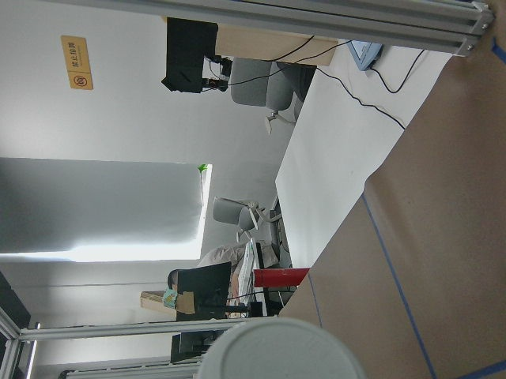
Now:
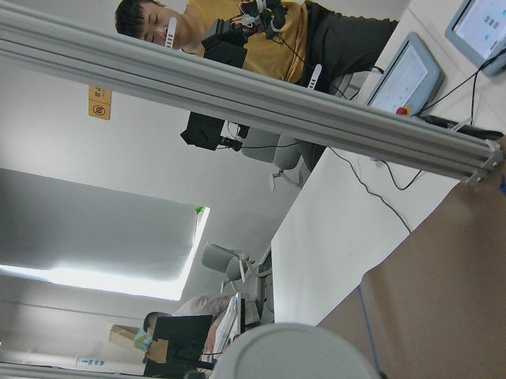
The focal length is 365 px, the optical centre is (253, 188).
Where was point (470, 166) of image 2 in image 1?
[459, 34]
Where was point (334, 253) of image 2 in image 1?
[337, 174]
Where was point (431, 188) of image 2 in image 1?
[423, 80]
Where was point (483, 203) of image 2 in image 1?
[476, 72]
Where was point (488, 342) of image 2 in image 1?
[494, 210]
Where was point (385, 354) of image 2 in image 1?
[396, 251]
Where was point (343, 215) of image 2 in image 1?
[341, 135]
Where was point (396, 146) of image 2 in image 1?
[376, 21]
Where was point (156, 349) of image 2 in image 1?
[183, 301]
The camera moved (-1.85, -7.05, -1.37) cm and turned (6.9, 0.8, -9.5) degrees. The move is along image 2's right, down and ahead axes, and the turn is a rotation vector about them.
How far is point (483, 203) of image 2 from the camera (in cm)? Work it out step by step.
Same point in image 1: (476, 72)
Lens distortion: small
Corrected for the turn = (476, 72) rotated by (-6.9, -0.8, 9.5) degrees = (476, 156)
Disparity in y = 156 − 203 = -47 px
Pixels from centre = 156 − 188 = -32 px
Depth = (focal length × move down − pixels from centre × move ahead) ÷ disparity = (365 × (-7.05) − (-32) × (-1.37)) ÷ (-47) = (-2573.25 − 43.84) ÷ (-47) = -2617.09 ÷ (-47) = 55.7 cm
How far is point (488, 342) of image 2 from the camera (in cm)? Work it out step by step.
Same point in image 1: (494, 210)
Lens distortion: small
Corrected for the turn = (494, 210) rotated by (-6.9, -0.8, 9.5) degrees = (481, 294)
Disparity in y = 294 − 342 = -48 px
Pixels from centre = 294 − 188 = 106 px
Depth = (focal length × move down − pixels from centre × move ahead) ÷ disparity = (365 × (-7.05) − 106 × (-1.37)) ÷ (-48) = (-2573.25 − (-145.22)) ÷ (-48) = -2428.03 ÷ (-48) = 50.6 cm
